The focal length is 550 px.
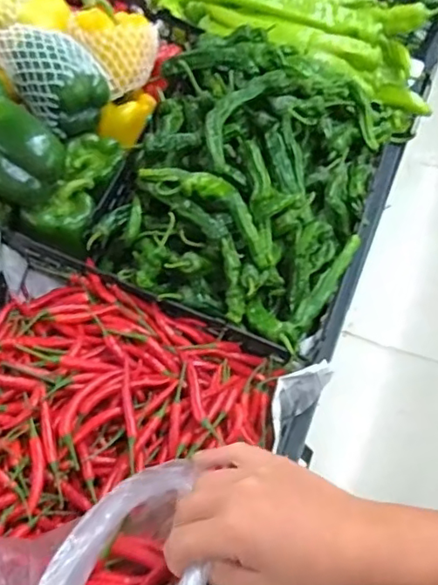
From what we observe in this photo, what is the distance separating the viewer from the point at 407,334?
2.09 meters

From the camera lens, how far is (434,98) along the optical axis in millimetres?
2411

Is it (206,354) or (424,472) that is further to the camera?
(424,472)

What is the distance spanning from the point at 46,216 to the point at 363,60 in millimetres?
527

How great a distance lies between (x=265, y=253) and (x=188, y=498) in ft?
1.13

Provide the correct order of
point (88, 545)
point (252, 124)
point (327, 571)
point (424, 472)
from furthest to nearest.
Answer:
point (424, 472)
point (252, 124)
point (88, 545)
point (327, 571)

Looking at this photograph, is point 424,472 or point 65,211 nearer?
point 65,211

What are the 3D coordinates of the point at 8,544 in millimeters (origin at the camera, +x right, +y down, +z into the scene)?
(-163, 196, 410)

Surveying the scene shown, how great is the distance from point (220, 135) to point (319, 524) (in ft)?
1.50

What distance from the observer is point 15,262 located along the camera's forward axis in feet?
2.20

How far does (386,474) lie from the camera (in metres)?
1.68

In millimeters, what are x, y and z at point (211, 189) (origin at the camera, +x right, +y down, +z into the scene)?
(-8, -112, 629)

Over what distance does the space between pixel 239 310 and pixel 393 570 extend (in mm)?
356

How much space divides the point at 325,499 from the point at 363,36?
76.1 cm

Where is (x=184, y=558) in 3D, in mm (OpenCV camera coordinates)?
(-21, 163, 321)

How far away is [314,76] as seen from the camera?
74.9 cm

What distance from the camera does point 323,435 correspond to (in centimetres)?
177.2

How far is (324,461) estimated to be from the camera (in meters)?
1.73

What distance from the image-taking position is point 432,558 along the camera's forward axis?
0.30 metres

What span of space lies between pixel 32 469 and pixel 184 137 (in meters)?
0.41

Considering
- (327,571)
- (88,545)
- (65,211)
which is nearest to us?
(327,571)

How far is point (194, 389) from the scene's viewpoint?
551 mm
